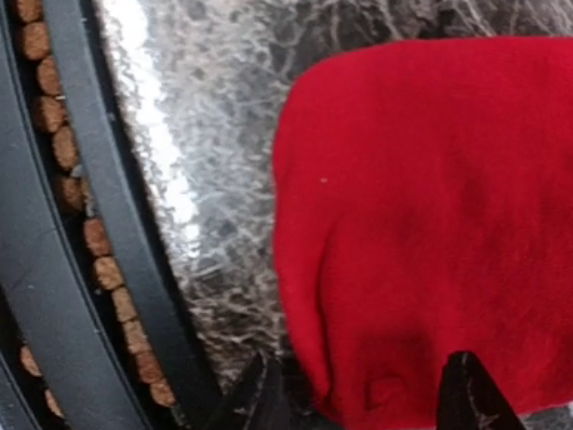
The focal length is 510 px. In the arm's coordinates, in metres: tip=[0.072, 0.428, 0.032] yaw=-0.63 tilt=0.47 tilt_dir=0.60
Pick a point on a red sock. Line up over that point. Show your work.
Red sock: pixel (570, 209)
Spot straight below the gripper: (356, 346)
Gap right in the picture ≈ 0.044 m
Gap up in the picture ≈ 0.025 m
Picture right, in the arm's axes = (cos(yaw), sin(yaw)) = (cos(-0.63), sin(-0.63)) = (0.808, -0.589)
Picture up, in the arm's axes = (-sin(yaw), cos(yaw)) = (0.589, 0.808)
Move = gap right × picture right + gap up × picture up = 0.044 × (0.808, -0.589) + 0.025 × (0.589, 0.808) = (0.050, -0.006) m
New position = tip + move = (0.072, 0.428) + (0.050, -0.006) = (0.122, 0.422) m
Length of the move = √(0.050² + (-0.006)²) = 0.050 m
Lined up before the move (within 0.02 m)? 0.050 ≥ 0.02, so no
